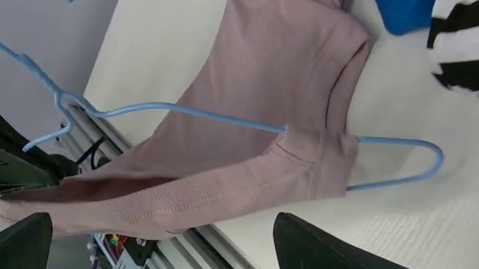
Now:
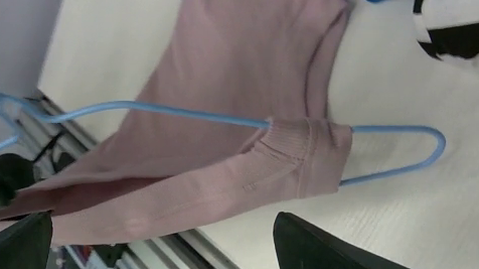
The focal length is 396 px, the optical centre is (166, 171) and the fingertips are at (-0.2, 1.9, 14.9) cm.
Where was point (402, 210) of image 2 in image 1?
[408, 219]
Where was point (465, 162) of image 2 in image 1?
[467, 179]
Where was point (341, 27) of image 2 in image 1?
[364, 57]
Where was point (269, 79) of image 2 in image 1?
[294, 99]
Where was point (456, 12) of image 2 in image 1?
[464, 49]
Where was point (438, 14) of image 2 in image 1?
[448, 50]
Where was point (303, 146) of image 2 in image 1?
[314, 151]
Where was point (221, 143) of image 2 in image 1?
[246, 152]
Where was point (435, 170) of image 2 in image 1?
[439, 185]
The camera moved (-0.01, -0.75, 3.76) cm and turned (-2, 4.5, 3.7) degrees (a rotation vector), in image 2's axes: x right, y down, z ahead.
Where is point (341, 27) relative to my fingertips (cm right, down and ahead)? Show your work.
Same point in image 1: (364, 57)
Lens distortion: small
With the camera's turn undone = (364, 57) rotated by (2, -4.5, -3.7) degrees = (321, 35)
Parallax in x = 321 - 341 = -20 px
Pixels from centre = 321 - 166 = 155 px
Depth = (focal length * move right - pixels from centre * move ahead) / parallax = (396 * (-0.01) - 155 * 3.76) / (-20) = (-3.96 - 582.8) / (-20) = -586.76 / (-20) = 29.3 cm
Right of the camera ≈ 13.2 cm
Down from the camera ≈ -10.8 cm
Offset = (right, down, depth) - fingertips = (13.2, -10.8, 29.3) - (-0.2, 1.9, 14.9) = (13.4, -12.7, 14.4) cm
Would closing now pinch that exact spot? no
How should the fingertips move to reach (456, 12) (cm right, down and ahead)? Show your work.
Same point in image 1: (464, 49)
Lens distortion: small
With the camera's turn undone = (464, 49) rotated by (2, -4.5, -3.7) degrees = (413, 23)
Parallax in x = 413 - 456 = -43 px
Pixels from centre = 413 - 166 = 247 px
Depth = (focal length * move right - pixels from centre * move ahead) / parallax = (396 * (-0.01) - 247 * 3.76) / (-43) = (-3.96 - 928.72) / (-43) = -932.68 / (-43) = 21.7 cm
Right of the camera ≈ 16.2 cm
Down from the camera ≈ -8.9 cm
Offset = (right, down, depth) - fingertips = (16.2, -8.9, 21.7) - (-0.2, 1.9, 14.9) = (16.4, -10.8, 6.8) cm
Would closing now pinch that exact spot? no
